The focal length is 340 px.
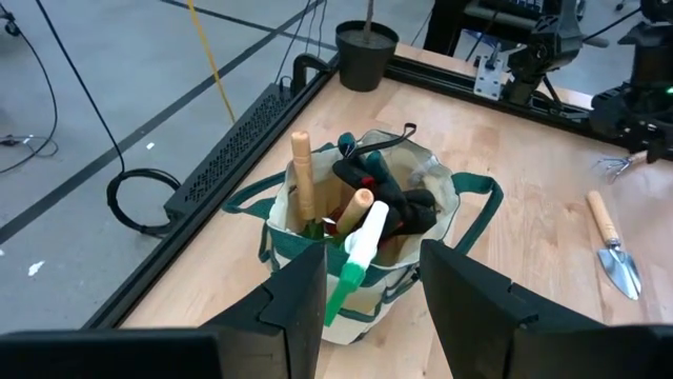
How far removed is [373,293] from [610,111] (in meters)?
0.55

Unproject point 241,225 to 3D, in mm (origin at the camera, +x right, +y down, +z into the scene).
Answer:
(-125, 41, 435)

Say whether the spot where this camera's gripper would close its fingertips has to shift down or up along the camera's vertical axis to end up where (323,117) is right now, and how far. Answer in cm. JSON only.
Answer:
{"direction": "up", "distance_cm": 15.4}

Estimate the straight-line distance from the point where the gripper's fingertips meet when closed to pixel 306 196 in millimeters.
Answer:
229

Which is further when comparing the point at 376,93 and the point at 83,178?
the point at 83,178

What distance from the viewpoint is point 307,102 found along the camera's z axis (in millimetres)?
625

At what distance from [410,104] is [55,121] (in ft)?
6.69

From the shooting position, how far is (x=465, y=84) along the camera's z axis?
0.71 metres

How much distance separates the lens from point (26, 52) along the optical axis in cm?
221.0

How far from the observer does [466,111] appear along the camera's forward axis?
0.67 metres

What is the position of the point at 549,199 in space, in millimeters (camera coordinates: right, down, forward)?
(325, 9, 522)

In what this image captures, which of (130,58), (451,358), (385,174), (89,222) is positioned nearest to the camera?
(451,358)

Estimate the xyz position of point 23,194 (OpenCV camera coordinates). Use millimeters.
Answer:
(-1389, 4, 1483)

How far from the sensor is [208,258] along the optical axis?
0.40 meters

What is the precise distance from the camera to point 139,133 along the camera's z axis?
70.90 inches

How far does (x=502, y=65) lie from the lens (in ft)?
2.50

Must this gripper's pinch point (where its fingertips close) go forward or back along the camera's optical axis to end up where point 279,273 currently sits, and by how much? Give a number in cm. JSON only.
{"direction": "back", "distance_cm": 2.9}

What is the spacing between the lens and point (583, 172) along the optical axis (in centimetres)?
57.5

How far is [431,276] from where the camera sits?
3.78 inches

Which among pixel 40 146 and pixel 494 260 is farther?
pixel 40 146

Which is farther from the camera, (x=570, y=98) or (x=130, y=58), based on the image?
(x=130, y=58)

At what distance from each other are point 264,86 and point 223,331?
2315 mm

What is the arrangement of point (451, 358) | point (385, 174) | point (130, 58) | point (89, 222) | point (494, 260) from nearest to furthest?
point (451, 358)
point (385, 174)
point (494, 260)
point (89, 222)
point (130, 58)

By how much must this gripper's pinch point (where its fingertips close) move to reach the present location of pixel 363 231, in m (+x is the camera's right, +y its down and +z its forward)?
(0.008, 0.009, 0.142)

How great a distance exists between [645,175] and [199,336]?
30.59 inches

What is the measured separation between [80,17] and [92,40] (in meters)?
0.40

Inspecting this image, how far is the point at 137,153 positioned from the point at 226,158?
1089 millimetres
